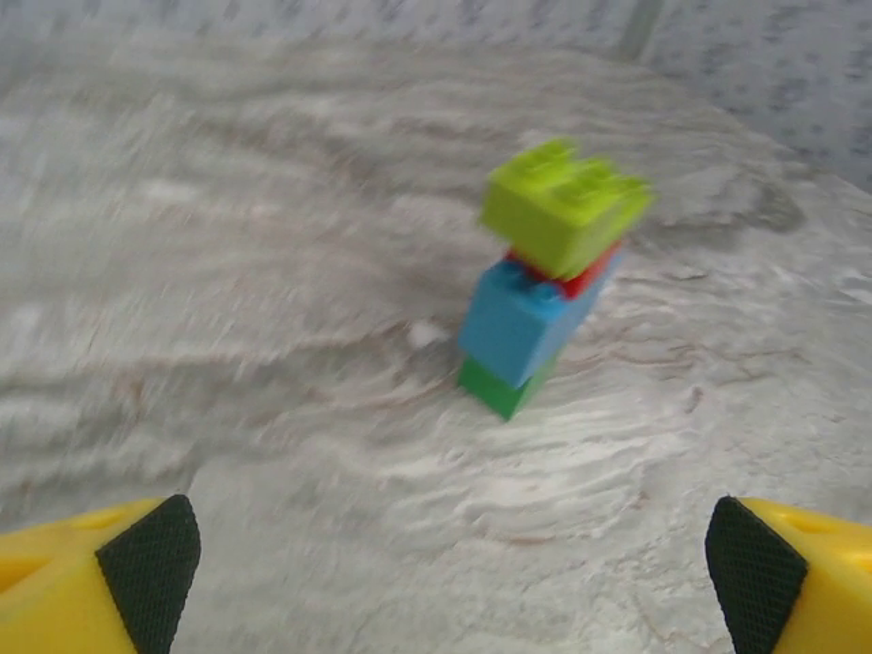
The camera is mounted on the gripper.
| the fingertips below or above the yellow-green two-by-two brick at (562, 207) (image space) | Below |
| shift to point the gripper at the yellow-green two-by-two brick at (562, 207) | Right: 3 centimetres / up: 4 centimetres |
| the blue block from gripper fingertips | 11 centimetres |
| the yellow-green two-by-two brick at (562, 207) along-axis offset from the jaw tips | 8 centimetres |
